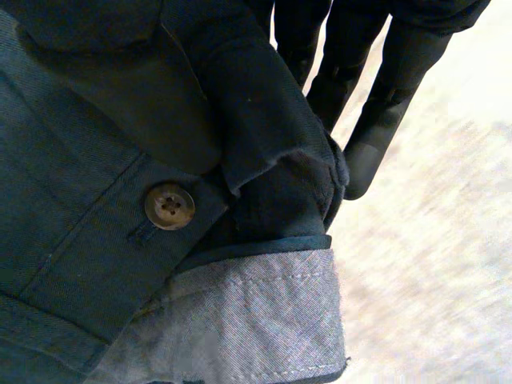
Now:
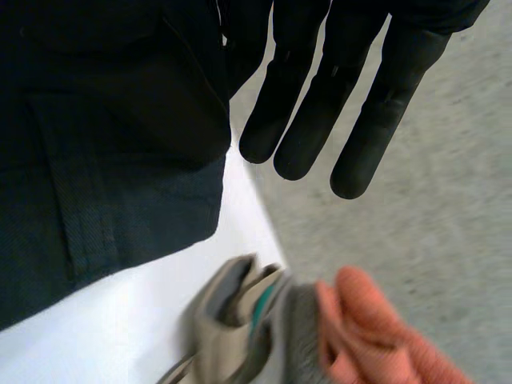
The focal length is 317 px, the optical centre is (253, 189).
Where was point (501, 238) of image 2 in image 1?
out of view
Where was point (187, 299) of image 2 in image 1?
out of view
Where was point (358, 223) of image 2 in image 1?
[388, 330]
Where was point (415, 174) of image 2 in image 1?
[420, 277]
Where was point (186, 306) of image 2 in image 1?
out of view
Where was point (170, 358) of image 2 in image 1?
out of view
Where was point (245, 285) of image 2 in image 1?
out of view
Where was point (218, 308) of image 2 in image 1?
out of view
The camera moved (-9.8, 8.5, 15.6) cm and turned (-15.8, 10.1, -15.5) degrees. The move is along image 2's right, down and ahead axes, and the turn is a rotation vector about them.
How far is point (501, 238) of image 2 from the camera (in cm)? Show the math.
In image 1: out of view, so can't triangulate
Estimated depth ~ 52.7 cm
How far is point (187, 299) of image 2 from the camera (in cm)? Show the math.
In image 1: out of view, so can't triangulate
Estimated depth ~ 27.9 cm
